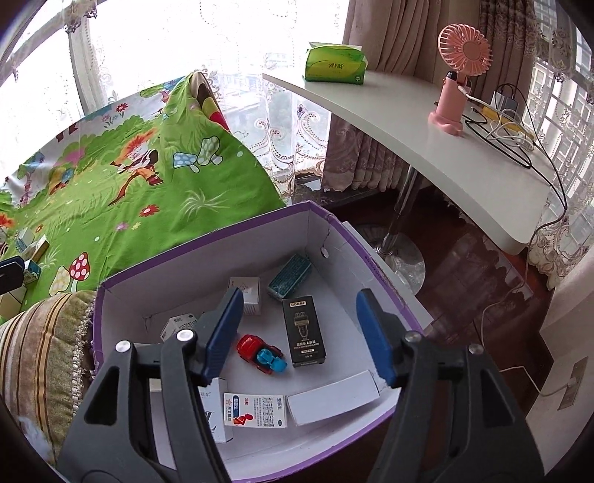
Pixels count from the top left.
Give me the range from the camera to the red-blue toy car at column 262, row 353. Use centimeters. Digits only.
23.7
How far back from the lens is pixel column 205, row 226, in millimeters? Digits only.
262
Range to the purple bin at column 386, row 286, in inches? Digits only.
8.3
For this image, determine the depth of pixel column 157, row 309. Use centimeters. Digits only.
27.5
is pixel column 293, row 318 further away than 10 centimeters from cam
yes
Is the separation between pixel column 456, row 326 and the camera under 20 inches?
no
